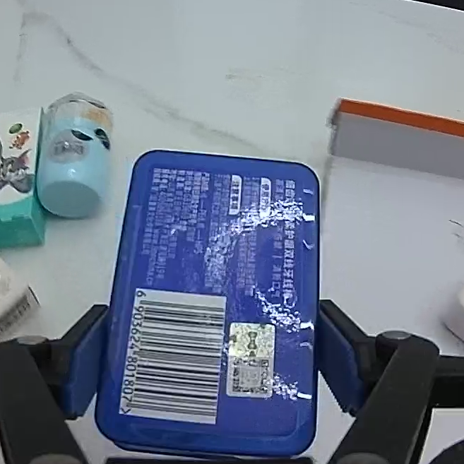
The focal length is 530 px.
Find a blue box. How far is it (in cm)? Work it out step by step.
Location: (215, 294)
Opposite edges: (111, 297), (316, 312)
Size in pixels = sqrt((316 - 111)^2 + (312 - 297)^2) = 206 px
Real size ≈ 5.0 cm
Depth = focal length * real size / size in pixels = 530 * 5.0 / 206 = 12.9 cm
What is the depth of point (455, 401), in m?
0.087
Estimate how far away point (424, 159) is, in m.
0.334
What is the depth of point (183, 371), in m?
0.115
